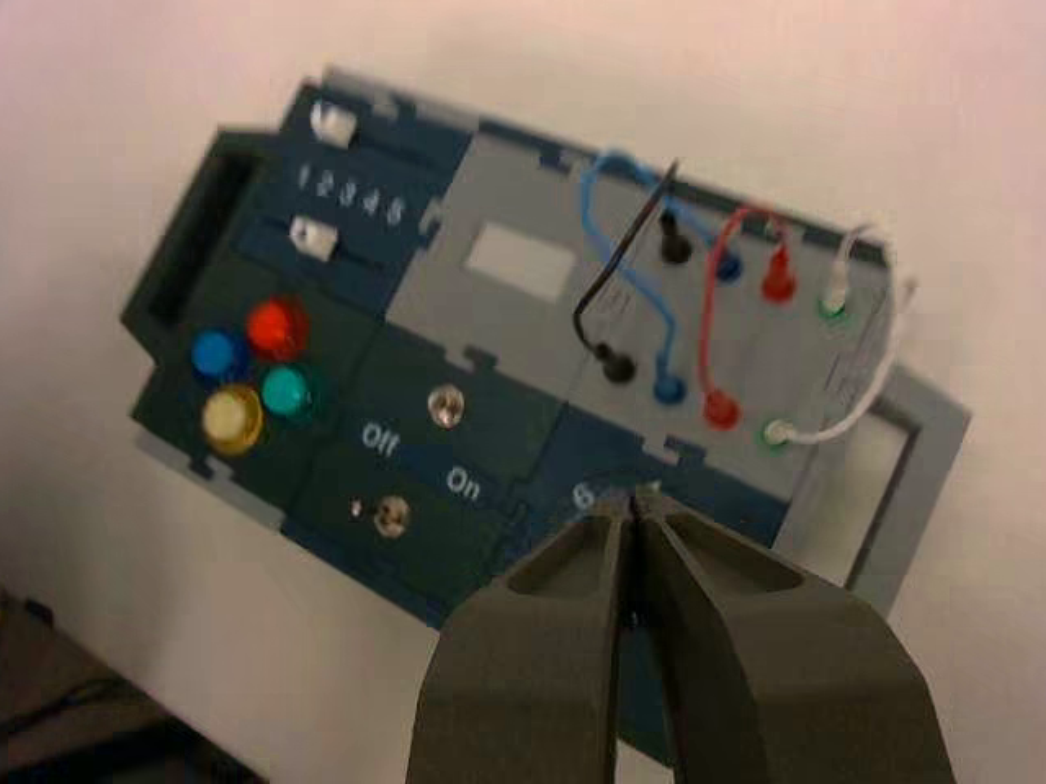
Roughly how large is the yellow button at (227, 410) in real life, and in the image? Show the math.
Actual size ≈ 3.2 cm
Edge pixels: (217, 389), (247, 449)
Size in pixels = √((247 − 217)² + (449 − 389)²) = 67 px
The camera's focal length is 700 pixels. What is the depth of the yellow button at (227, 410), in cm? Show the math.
Depth = focal length × actual size ÷ size in pixels = 700 × 3.2 ÷ 67 = 33.4 cm
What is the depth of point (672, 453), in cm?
27.7
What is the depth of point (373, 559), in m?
0.301
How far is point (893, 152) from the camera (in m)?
0.352
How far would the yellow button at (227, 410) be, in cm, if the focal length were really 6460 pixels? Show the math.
Depth = focal length × actual size ÷ size in pixels = 6460 × 3.2 ÷ 67 = 308.5 cm
